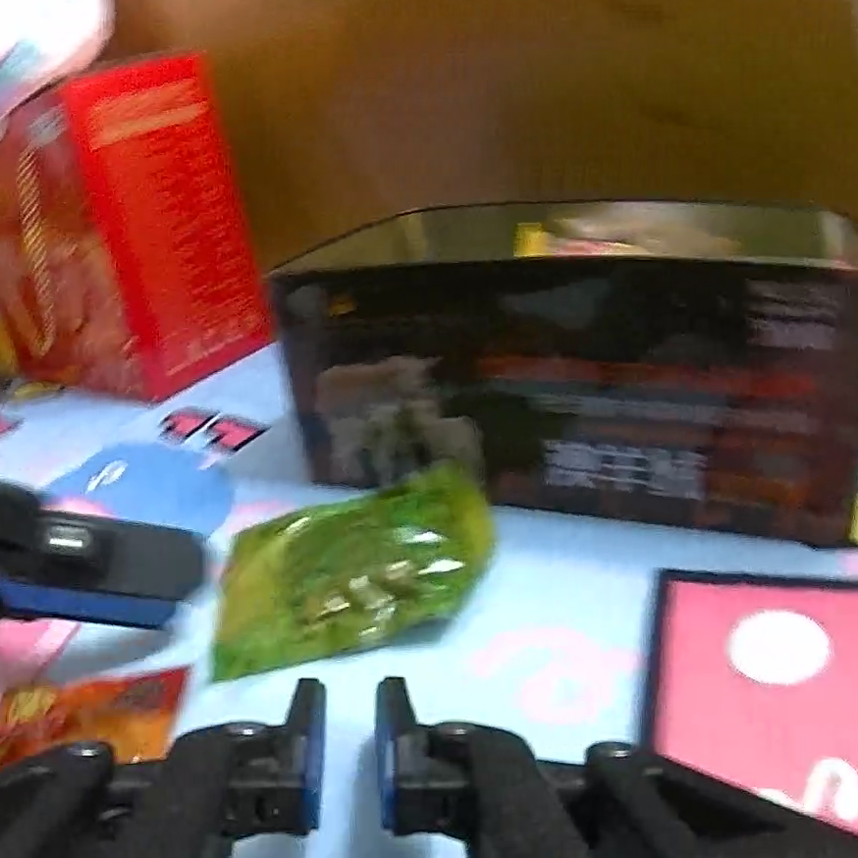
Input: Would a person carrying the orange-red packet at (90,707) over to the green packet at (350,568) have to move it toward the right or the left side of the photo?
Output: right
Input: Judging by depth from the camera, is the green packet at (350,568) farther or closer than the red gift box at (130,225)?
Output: closer
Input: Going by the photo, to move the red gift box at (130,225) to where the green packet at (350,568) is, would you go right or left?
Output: right
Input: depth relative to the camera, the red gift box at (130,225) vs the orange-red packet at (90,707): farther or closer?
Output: farther
